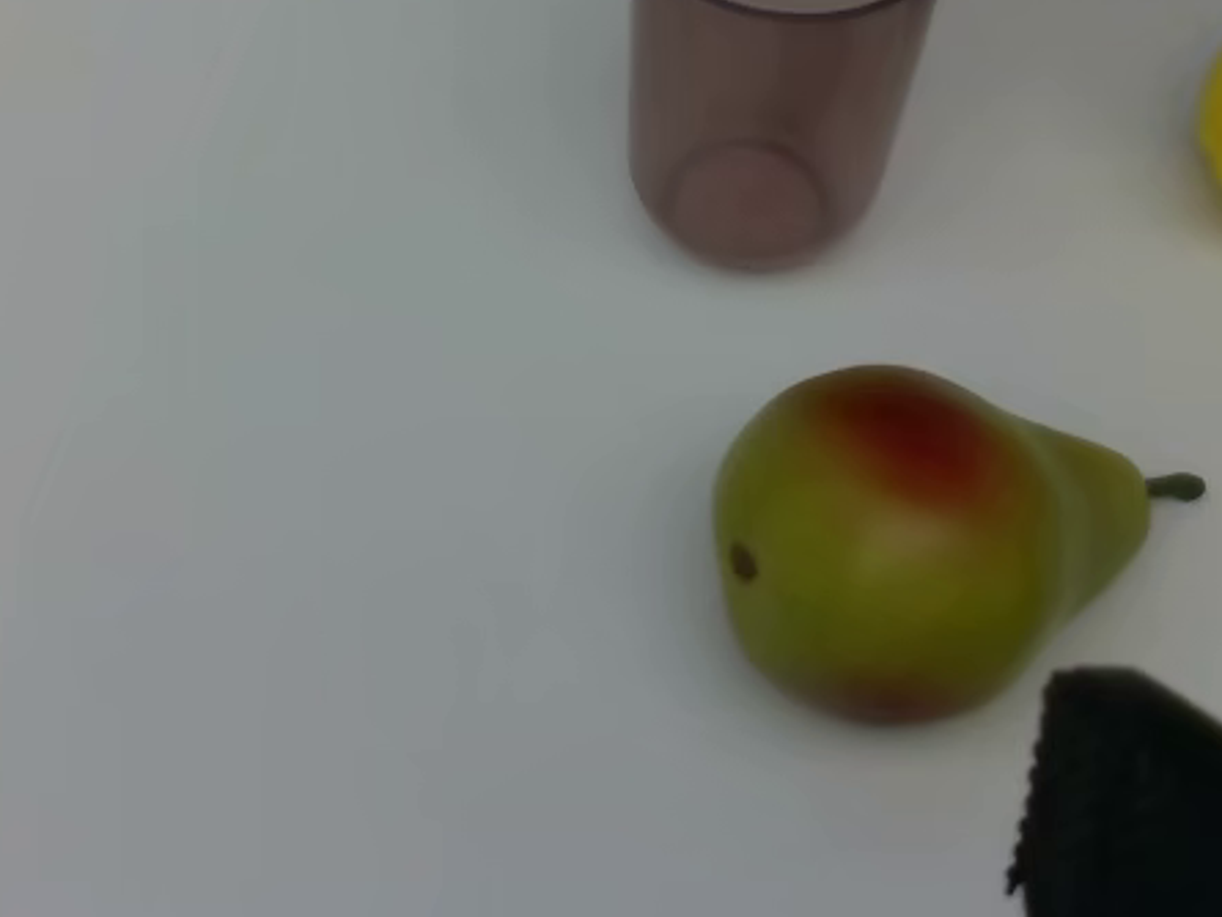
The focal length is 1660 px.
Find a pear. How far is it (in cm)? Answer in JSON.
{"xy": [915, 531], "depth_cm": 31.7}
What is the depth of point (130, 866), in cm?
34.9
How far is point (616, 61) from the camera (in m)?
0.473
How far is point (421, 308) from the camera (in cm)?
42.7
